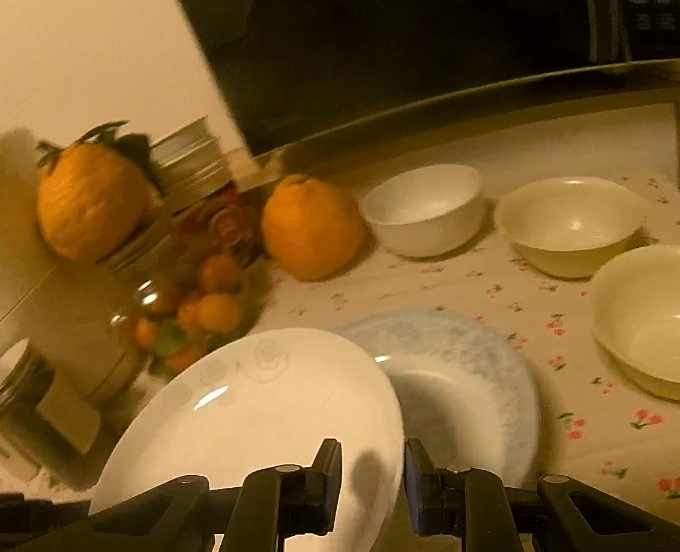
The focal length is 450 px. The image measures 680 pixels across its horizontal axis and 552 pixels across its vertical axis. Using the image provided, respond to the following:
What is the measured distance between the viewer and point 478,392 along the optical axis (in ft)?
0.744

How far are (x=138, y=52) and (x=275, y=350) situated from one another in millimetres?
438

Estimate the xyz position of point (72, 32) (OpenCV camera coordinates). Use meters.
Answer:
(-0.343, -0.325, 0.435)

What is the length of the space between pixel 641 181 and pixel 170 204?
0.459 meters

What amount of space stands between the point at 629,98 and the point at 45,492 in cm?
70.3

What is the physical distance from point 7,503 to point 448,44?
447mm

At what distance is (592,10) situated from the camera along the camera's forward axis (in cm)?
28.8

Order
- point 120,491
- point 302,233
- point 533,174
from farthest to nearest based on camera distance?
1. point 533,174
2. point 302,233
3. point 120,491

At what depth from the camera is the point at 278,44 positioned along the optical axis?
1.169ft

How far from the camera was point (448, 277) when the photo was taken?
14.01 inches

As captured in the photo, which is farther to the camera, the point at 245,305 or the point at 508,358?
the point at 245,305

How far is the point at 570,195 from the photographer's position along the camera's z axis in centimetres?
33.4

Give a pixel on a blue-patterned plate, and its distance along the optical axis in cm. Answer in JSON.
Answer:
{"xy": [467, 377], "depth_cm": 23.8}

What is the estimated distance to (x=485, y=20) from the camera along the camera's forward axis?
0.319m

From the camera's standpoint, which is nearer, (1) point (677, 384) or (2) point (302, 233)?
(1) point (677, 384)

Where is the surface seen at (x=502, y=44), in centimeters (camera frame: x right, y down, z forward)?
(13.3, -20.3, 32.9)

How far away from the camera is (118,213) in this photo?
316 mm

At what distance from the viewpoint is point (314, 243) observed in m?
0.393
